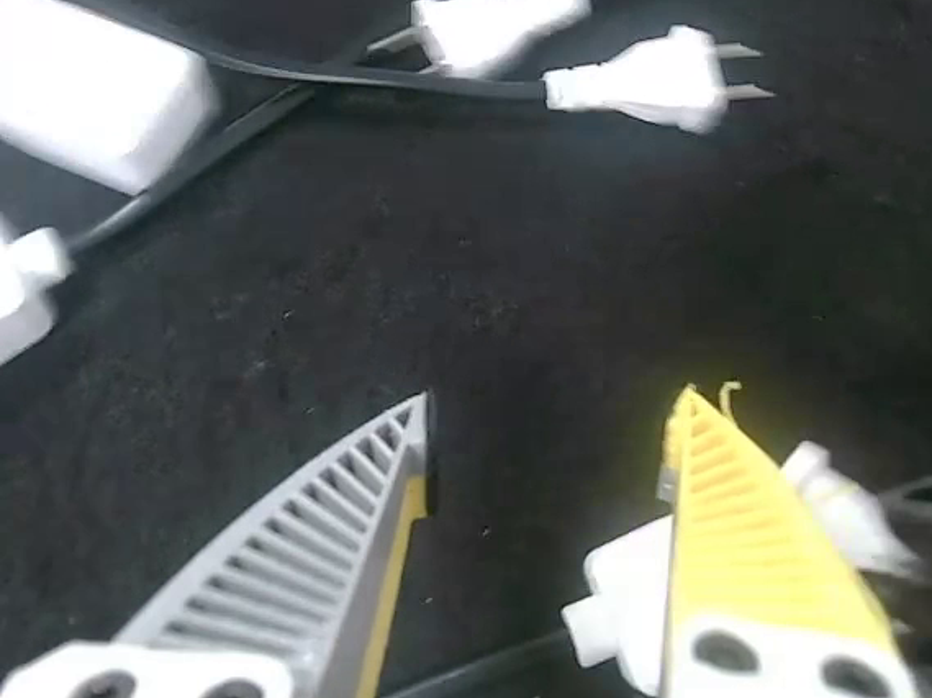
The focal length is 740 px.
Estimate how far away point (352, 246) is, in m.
0.172
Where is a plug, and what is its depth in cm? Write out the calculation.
Location: (667, 81)
Endpoints: (652, 122), (666, 35)
Span in pixels = sqrt((666 - 652)**2 + (122 - 35)**2) = 88 px
Physical span ~ 2.1 cm
Distance from the camera = focal length * physical span / span in pixels = 740 * 2.1 / 88 = 17.7 cm
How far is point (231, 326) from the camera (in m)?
0.164
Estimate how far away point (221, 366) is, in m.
0.161
